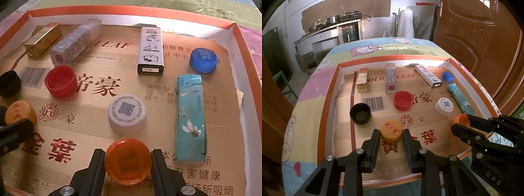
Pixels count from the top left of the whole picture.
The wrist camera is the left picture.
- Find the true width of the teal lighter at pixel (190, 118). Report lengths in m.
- 0.022 m
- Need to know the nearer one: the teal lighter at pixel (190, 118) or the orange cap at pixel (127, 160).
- the orange cap
